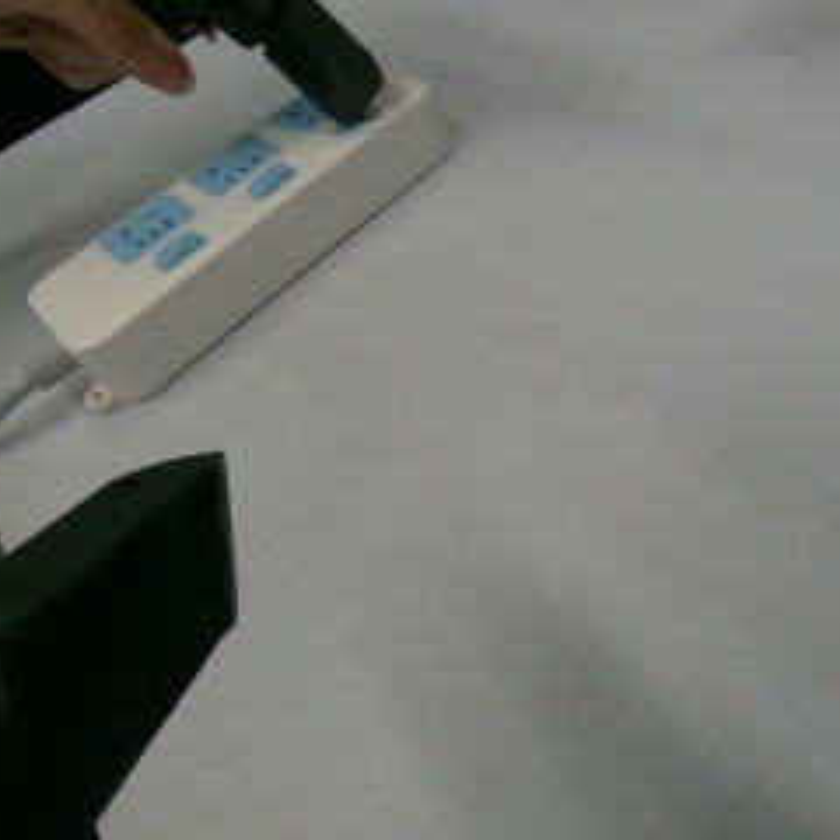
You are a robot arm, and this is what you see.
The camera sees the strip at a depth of 10.5 inches.
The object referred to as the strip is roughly 6.3 inches long.
